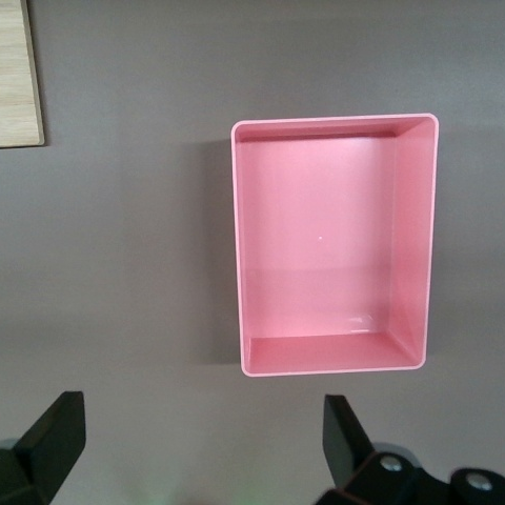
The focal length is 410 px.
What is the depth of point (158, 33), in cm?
53.9
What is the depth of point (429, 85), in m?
0.552
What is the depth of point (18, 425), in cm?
65.8
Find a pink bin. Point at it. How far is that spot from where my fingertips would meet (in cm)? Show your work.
Where the fingertips would meet: pixel (208, 402), depth: about 16.4 cm
Pink bin: pixel (334, 192), depth: about 58.1 cm
Forward = object depth - fingertip depth = 58.1 - 16.4 = 41.7 cm
Right of the fingertips: about 15.2 cm
Down from the fingertips: about -14.9 cm
Distance = sqrt(forward^2 + right^2 + down^2) = sqrt(41.7^2 + 15.2^2 + (-14.9)^2) = 46.8 cm
